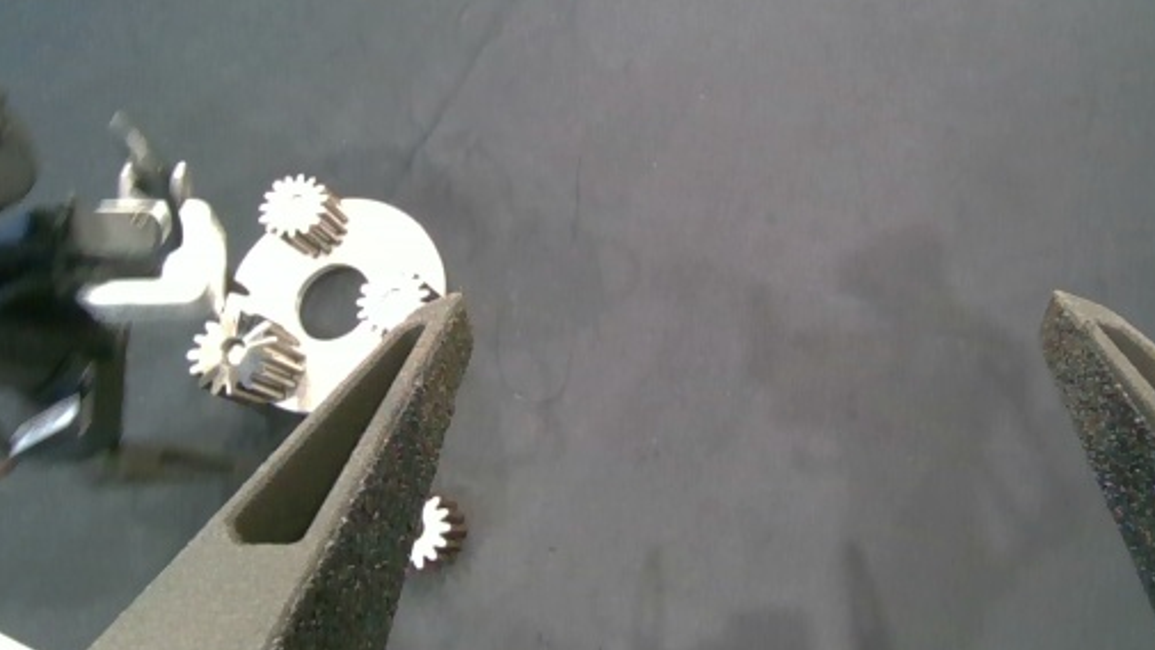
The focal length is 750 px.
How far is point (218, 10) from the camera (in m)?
0.542
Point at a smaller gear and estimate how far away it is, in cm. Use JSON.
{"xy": [303, 216], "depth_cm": 44.3}
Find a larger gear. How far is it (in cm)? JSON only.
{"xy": [248, 362], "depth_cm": 41.7}
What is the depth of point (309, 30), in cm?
52.9
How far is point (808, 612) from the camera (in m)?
0.387
